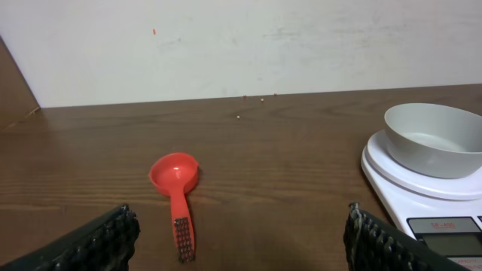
Q: After spinning the image a full circle, would the scale at column 432, row 204 lie right or left of centre?
A: Right.
Q: Which direction of camera yaw, left or right, would take the bowl at column 432, row 131 farther from the middle of the image?
A: Left.
Q: Would the centre of the photo get closer to the scale at column 432, row 204 if the scale at column 432, row 204 were nudged slightly leftward?
A: Yes.
